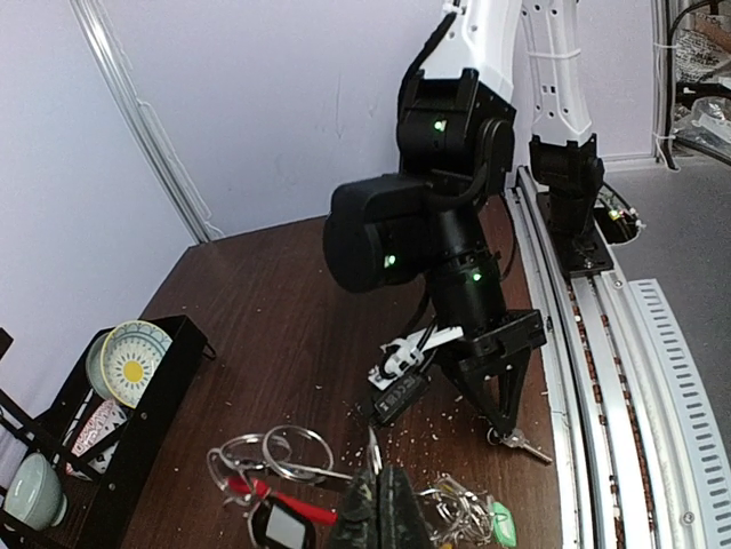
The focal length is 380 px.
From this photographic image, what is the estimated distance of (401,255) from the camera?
24.0cm

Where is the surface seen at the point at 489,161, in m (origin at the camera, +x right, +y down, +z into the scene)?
(0.074, -0.081, 0.236)

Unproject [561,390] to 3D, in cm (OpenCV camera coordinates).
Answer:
(17.8, 10.1, 33.2)

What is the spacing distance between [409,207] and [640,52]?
58.9 cm

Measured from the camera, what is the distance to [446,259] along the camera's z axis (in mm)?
274

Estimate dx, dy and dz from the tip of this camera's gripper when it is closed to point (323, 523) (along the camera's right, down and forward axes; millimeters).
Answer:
(-48, 160, 204)

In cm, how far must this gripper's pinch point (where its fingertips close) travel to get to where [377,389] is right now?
17.8

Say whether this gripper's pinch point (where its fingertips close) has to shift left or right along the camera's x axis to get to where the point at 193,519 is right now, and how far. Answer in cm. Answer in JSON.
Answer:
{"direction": "left", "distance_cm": 19.6}

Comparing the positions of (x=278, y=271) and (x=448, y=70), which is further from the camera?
(x=278, y=271)

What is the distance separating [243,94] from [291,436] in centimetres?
60.8

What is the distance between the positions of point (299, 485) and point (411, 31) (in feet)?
2.14

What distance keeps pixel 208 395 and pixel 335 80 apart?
1.790ft

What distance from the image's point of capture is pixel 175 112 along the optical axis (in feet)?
2.22

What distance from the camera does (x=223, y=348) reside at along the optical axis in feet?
1.72

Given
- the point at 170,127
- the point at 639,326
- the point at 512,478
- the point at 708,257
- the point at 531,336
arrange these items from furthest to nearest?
the point at 170,127
the point at 708,257
the point at 639,326
the point at 512,478
the point at 531,336

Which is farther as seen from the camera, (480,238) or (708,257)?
(708,257)

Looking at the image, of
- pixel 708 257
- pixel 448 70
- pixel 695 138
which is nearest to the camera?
pixel 448 70

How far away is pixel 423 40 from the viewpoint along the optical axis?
1.767 feet

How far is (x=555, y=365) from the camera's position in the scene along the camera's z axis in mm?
355

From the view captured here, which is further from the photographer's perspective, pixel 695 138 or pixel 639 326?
pixel 695 138

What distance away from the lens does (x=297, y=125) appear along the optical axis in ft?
2.22

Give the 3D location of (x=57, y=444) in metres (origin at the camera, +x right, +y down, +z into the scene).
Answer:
(-0.317, 0.157, 0.268)

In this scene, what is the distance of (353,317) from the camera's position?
0.49 meters

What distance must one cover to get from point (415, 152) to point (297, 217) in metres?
0.60

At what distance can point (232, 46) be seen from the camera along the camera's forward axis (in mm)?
576

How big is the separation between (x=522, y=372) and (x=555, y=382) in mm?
78

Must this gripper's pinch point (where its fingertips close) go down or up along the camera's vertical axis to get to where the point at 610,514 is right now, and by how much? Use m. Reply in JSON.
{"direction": "down", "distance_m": 0.130}
